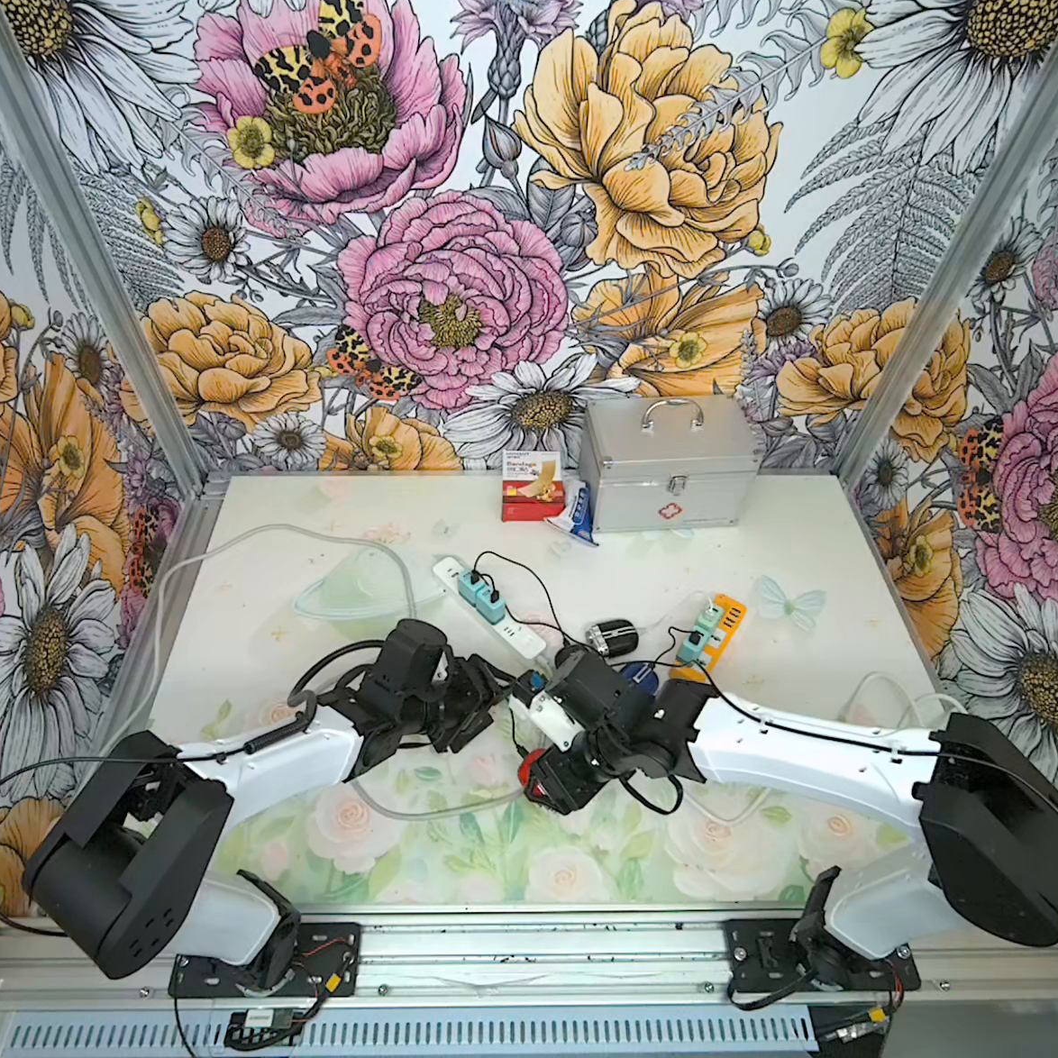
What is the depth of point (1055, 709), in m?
0.82
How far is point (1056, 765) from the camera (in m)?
0.82
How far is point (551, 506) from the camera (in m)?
1.15
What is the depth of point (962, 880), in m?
0.45
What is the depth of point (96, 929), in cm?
42.5
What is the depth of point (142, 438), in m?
1.11
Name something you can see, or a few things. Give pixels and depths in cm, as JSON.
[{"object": "white power strip", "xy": [450, 570], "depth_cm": 108.1}, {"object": "teal usb charger", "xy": [479, 596], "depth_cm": 98.8}, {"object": "red cardboard box", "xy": [533, 489], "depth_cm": 116.6}, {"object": "white orange-strip cable", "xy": [915, 704], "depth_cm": 92.0}, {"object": "aluminium front rail", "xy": [433, 959], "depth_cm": 77.1}, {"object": "silver metal case", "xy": [647, 464], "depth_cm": 108.1}]
